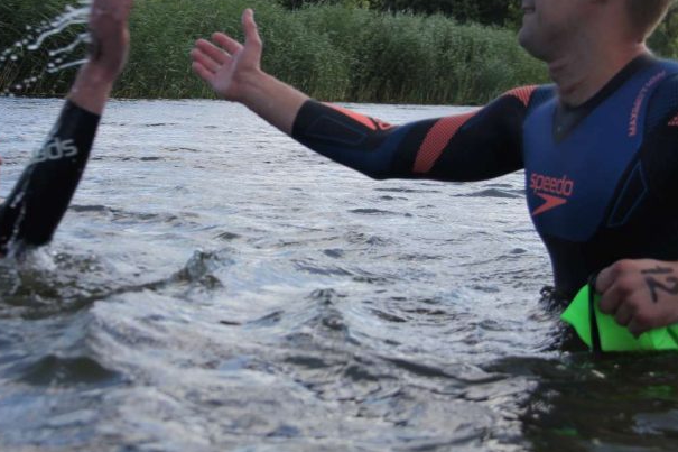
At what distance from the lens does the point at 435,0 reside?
70.6m

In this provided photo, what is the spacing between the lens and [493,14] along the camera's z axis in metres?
72.6

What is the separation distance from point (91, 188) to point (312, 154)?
4890mm

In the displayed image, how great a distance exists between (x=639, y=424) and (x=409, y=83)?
2531cm

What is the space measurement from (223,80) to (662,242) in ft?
5.34

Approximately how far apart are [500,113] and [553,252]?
0.62 m

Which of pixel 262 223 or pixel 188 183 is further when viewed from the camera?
pixel 188 183

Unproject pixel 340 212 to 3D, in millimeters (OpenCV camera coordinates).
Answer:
(7, -94, 7653)

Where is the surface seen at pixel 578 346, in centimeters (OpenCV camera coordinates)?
(79, 39, 368)

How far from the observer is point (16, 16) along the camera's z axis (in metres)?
16.4

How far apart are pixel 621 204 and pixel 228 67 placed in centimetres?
149

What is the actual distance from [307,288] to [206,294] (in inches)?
21.0

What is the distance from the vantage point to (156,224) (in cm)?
664

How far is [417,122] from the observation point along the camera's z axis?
4237 millimetres

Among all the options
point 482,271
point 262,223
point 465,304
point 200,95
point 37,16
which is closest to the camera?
point 465,304

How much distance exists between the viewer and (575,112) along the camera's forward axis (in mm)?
3743

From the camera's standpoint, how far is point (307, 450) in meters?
2.53

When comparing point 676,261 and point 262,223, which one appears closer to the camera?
point 676,261

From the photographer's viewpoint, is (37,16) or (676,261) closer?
(676,261)

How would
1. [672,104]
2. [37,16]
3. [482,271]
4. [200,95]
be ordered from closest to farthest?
[672,104] < [482,271] < [37,16] < [200,95]

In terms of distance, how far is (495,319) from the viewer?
14.5ft

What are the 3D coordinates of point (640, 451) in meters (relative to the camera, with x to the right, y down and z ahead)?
(0.73, 0.55, 2.73)

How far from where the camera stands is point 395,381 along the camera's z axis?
3244 mm
